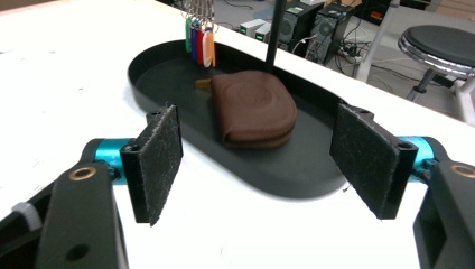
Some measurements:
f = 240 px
gripper opening for the brown pouch:
84 millimeters
